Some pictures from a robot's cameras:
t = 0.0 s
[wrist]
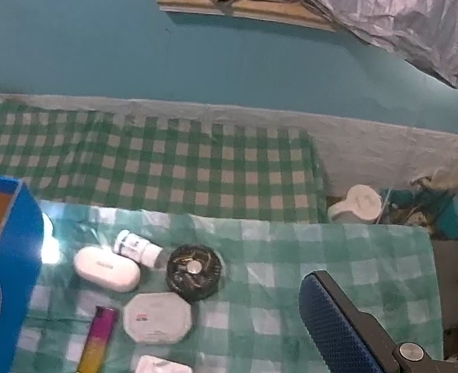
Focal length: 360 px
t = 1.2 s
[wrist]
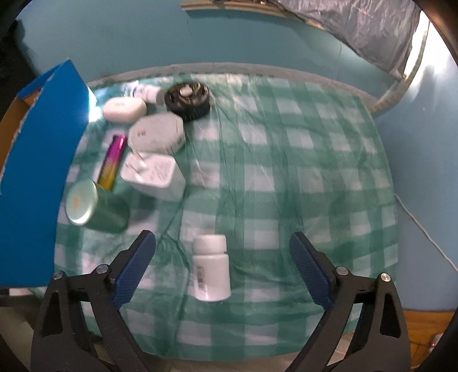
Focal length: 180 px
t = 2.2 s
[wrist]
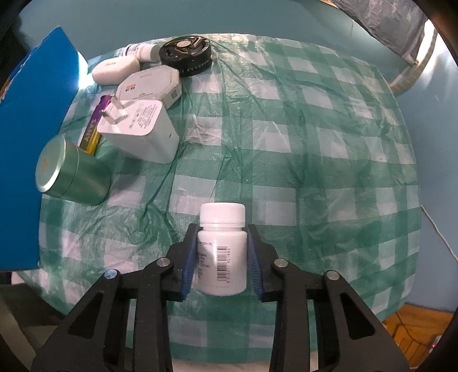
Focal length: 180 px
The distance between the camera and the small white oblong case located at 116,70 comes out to 14.2 cm.
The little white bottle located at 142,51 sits 15.2 cm from the camera.
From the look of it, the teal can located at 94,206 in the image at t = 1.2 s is 11.3 cm from the camera.
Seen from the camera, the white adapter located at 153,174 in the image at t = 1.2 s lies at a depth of 13.6 cm.
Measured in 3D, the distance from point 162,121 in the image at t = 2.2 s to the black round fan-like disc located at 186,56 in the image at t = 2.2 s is 9.7 cm.
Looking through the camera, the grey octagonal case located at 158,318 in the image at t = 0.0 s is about 34.0 cm away.
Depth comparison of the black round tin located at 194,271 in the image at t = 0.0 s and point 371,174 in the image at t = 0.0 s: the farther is point 371,174 in the image at t = 0.0 s.
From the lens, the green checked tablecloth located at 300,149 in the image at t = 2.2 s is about 14.1 cm away.
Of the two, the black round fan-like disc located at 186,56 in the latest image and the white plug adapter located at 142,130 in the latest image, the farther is the black round fan-like disc.
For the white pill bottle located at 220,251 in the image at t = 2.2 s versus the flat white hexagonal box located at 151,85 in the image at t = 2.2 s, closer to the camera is the white pill bottle.
